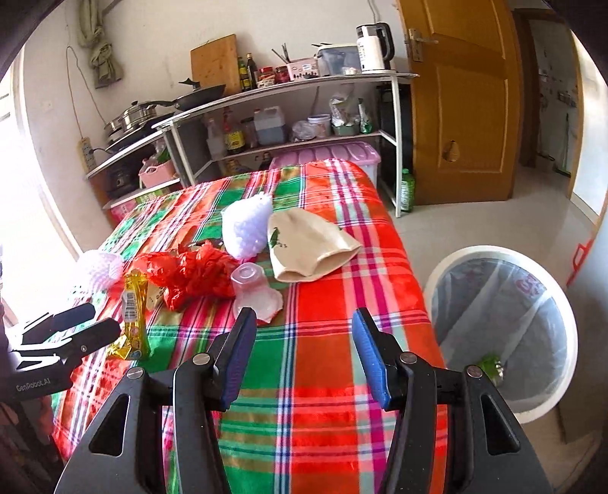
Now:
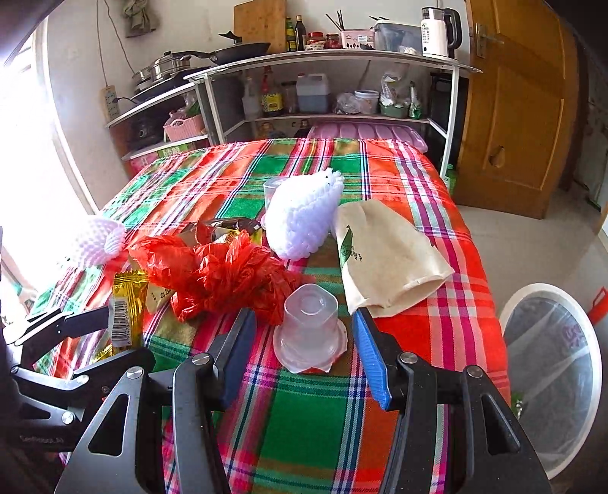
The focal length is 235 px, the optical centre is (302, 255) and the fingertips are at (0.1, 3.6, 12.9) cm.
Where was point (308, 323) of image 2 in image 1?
[244, 282]
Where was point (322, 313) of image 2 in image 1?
[253, 276]
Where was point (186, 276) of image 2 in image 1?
[173, 271]
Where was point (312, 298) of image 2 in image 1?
[248, 270]
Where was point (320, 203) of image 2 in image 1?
[255, 216]
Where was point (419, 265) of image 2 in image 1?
[331, 244]
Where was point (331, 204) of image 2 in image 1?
[265, 216]
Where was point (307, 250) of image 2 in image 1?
[254, 251]
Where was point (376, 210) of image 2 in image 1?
[296, 213]
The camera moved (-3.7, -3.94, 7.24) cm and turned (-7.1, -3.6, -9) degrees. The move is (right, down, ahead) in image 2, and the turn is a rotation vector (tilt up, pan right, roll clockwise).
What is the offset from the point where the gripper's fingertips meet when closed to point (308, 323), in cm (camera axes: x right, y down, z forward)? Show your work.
In image 1: (244, 282)
Lens distortion: small
Corrected for the turn = (244, 282) rotated by (7.1, 3.6, 9) degrees = (258, 245)
Parallax in y = 245 - 323 = -78 px
Pixels from centre = 245 - 255 = -10 px
Depth = (focal length * move down - pixels from centre * move ahead) / parallax = (235 * (-3.94) - (-10) * 7.24) / (-78) = (-925.9 - (-72.4)) / (-78) = -853.5 / (-78) = 10.9 cm
Right of the camera = (x - centre x) * depth / focal length = (308 - 302) * 10.9 / 235 = 0.3 cm
Down from the camera = (y - centre y) * depth / focal length = (323 - 255) * 10.9 / 235 = 3.2 cm
From the fingertips = (right, down, depth) - fingertips = (0.3, 3.2, 10.9) - (0.1, 3.6, 12.9) = (0.2, -0.4, -2.0) cm
Between the fingers? yes
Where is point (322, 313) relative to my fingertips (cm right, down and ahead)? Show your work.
In image 1: (253, 276)
Lens distortion: small
Corrected for the turn = (253, 276) rotated by (7.1, 3.6, 9) degrees = (268, 240)
Parallax in y = 240 - 313 = -73 px
Pixels from centre = 240 - 255 = -15 px
Depth = (focal length * move down - pixels from centre * move ahead) / parallax = (235 * (-3.94) - (-15) * 7.24) / (-73) = (-925.9 - (-108.6)) / (-73) = -817.3 / (-73) = 11.2 cm
Right of the camera = (x - centre x) * depth / focal length = (322 - 302) * 11.2 / 235 = 1.0 cm
Down from the camera = (y - centre y) * depth / focal length = (313 - 255) * 11.2 / 235 = 2.8 cm
From the fingertips = (right, down, depth) - fingertips = (1.0, 2.8, 11.2) - (0.1, 3.6, 12.9) = (0.9, -0.8, -1.7) cm
Between the fingers? maybe
